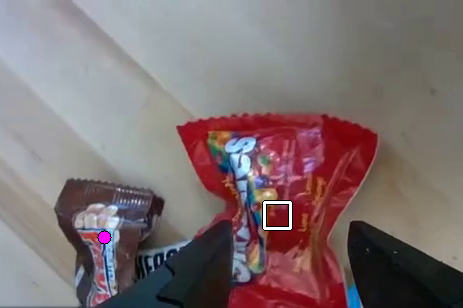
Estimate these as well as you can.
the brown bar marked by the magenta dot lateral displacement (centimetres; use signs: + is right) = -8
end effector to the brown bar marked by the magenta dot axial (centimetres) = 2
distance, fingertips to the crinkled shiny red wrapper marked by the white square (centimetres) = 1
